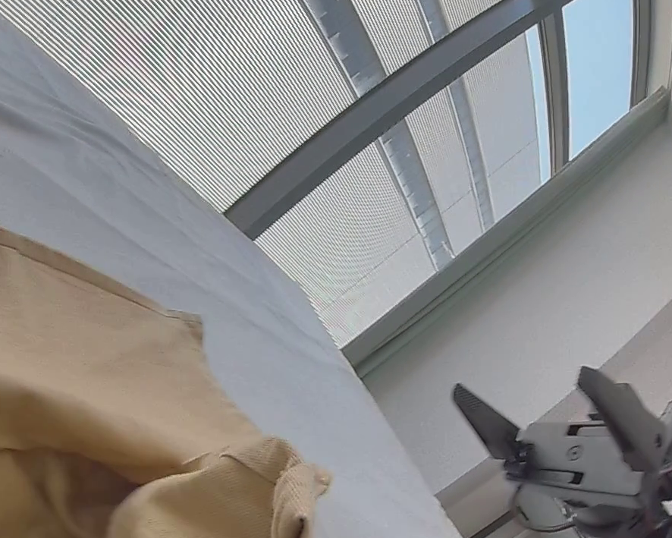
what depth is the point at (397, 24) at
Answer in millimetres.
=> It's roughly 1331 mm from the lens.
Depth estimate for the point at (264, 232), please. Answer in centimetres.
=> Looks like 146.1 cm.
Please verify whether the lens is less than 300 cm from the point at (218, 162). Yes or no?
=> yes
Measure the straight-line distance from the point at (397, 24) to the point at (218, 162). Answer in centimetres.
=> 79.8 cm or so.
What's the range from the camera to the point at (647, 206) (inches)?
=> About 78.0 in from the camera.
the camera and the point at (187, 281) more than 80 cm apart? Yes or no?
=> no
